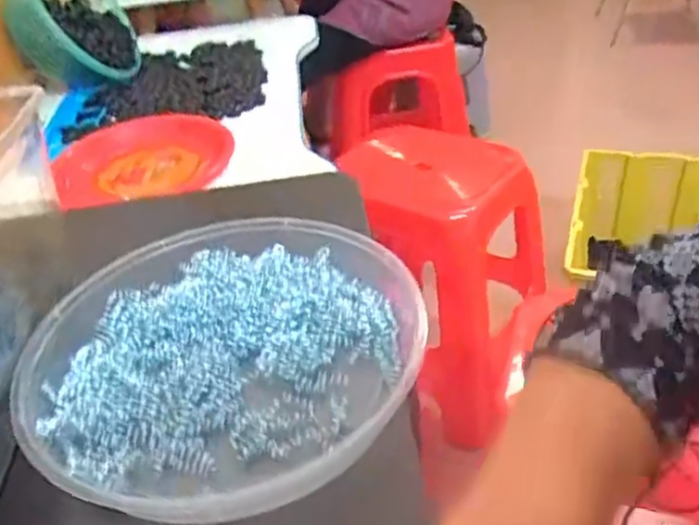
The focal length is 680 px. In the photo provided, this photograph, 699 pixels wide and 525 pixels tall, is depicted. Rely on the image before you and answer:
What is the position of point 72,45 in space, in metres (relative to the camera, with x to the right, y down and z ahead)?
(-0.444, -0.347, 1.084)

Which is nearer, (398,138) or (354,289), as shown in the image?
(354,289)

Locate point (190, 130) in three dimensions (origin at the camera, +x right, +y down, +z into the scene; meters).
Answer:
(-0.215, -0.179, 0.916)

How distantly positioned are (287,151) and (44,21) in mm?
498

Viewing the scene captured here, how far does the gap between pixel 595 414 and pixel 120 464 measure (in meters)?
0.244

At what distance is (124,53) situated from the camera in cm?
119.3

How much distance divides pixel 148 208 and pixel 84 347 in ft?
0.684

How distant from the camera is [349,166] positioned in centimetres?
121.5

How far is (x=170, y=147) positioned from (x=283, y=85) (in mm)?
267

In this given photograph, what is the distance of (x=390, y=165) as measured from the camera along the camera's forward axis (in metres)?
1.207

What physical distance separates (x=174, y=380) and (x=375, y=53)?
143.3 centimetres

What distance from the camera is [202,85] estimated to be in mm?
1102

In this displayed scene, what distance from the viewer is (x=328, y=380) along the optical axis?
401 mm

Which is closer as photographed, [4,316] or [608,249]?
[4,316]

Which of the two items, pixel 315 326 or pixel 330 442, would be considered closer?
pixel 330 442

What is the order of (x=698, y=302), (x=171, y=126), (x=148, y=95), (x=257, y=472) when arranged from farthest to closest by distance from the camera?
1. (x=148, y=95)
2. (x=171, y=126)
3. (x=257, y=472)
4. (x=698, y=302)

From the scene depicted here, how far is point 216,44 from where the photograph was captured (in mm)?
1266

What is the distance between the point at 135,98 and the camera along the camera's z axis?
1.120 meters

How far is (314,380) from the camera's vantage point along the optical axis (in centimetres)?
40.3

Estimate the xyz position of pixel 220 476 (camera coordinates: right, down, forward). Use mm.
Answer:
(-69, 113, 364)

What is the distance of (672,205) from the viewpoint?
5.201 feet

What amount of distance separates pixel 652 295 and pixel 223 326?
254 mm

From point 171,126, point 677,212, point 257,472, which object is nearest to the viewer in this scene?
point 257,472
